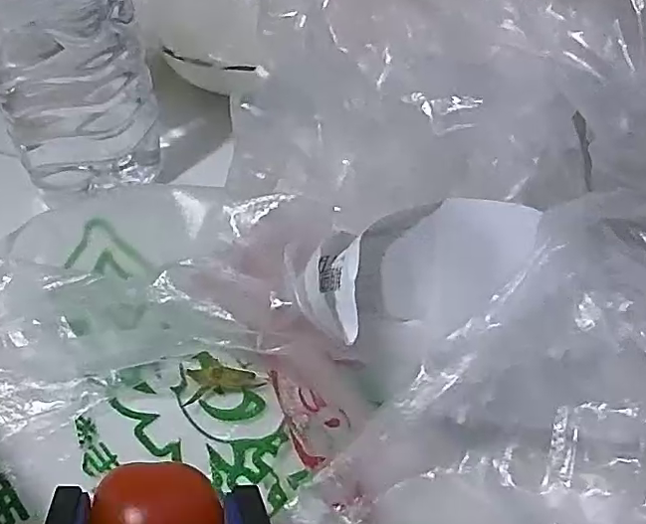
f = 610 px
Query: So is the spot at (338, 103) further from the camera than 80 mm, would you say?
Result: Yes.
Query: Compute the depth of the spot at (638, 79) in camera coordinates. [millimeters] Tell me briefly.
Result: Seen from the camera, the spot at (638, 79) lies at a depth of 98 mm.
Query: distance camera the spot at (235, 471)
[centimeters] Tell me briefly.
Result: Measured from the camera, the spot at (235, 471) is 15.8 cm away.
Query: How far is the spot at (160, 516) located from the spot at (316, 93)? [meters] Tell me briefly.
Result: Measured point to point, the spot at (160, 516) and the spot at (316, 93) are 0.111 m apart.
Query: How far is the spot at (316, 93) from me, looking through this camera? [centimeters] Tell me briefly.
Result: The camera sees the spot at (316, 93) at a depth of 16.0 cm.
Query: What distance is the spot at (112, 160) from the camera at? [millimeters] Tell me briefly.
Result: Measured from the camera, the spot at (112, 160) is 245 mm away.
